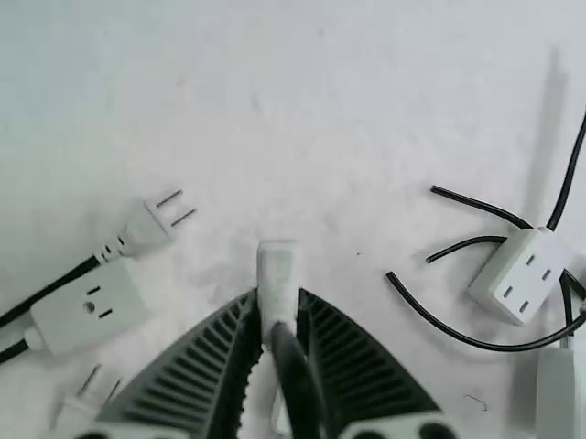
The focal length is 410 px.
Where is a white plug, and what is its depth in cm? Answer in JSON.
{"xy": [522, 273], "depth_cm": 21.8}
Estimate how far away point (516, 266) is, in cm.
21.8
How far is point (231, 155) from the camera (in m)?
0.233
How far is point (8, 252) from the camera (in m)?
0.208
